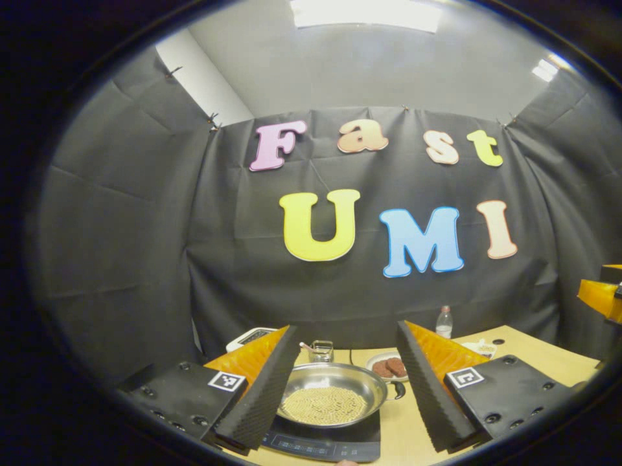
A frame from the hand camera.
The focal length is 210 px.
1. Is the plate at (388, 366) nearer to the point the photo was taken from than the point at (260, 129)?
Yes.
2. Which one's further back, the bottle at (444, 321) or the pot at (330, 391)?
bottle
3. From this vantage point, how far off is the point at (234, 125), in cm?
120.8
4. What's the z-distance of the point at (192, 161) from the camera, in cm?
101.3
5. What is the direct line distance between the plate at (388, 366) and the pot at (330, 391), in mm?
257
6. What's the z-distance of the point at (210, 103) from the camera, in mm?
1574
